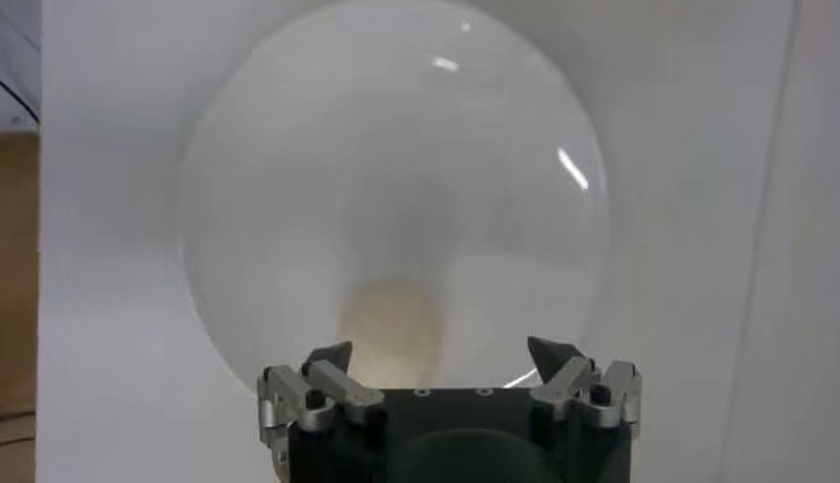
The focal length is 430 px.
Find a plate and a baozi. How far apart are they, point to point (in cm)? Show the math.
Plate: pixel (394, 171), depth ~ 31.7 cm
Baozi: pixel (390, 322), depth ~ 32.9 cm
Difference across the image ~ 11.2 cm
Depth difference = 32.9 - 31.7 = 1.2 cm
Total distance = sqrt(difference across the image**2 + depth difference**2) = sqrt(11.2**2 + 1.2**2) = 11.3 cm
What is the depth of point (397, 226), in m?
0.32
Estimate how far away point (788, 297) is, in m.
0.43
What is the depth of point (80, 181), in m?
0.27
